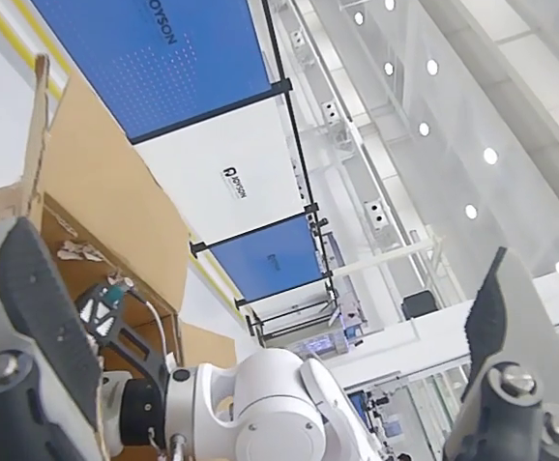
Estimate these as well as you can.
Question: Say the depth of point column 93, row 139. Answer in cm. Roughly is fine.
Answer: 42

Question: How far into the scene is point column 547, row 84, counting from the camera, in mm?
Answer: 5420

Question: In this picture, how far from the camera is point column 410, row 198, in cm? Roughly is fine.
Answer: 739

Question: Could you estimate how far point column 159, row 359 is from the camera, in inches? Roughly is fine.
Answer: 15

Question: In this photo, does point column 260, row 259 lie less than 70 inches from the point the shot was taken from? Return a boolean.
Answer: False

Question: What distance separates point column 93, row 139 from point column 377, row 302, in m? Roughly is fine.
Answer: 6.62

